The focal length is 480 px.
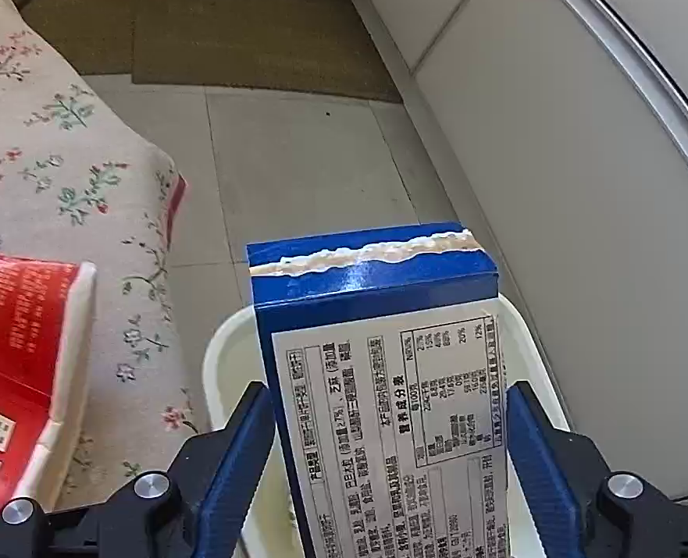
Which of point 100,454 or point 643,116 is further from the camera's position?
point 643,116

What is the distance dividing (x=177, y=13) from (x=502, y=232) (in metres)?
0.671

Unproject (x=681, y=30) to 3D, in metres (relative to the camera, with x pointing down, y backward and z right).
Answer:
(-0.255, -0.351, 0.335)

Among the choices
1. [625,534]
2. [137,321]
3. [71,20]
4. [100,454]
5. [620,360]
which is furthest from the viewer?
[71,20]

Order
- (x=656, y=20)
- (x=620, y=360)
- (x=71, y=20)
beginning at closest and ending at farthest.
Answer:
(x=656, y=20) < (x=620, y=360) < (x=71, y=20)

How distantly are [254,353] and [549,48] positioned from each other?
507 millimetres

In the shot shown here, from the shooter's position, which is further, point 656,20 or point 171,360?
point 656,20

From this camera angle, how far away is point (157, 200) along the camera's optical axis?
279mm

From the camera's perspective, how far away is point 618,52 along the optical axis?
42.3 centimetres

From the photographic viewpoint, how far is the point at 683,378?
397 mm

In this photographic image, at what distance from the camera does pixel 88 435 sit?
0.619 ft

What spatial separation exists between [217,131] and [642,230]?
1.839 ft

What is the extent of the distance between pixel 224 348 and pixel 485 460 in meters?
0.157

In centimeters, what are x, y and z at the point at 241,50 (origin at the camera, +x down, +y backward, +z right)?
(-38.9, -74.9, -18.2)

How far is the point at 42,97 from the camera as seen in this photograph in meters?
0.269

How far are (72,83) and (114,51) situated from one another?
0.449 m

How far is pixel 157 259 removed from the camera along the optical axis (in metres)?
0.251

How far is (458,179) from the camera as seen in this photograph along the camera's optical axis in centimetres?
73.7

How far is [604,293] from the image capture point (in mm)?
482

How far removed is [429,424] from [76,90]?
32.0cm

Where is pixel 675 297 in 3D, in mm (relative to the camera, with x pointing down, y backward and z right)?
(20, -403, 333)

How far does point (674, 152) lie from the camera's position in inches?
15.23

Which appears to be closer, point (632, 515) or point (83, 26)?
point (632, 515)
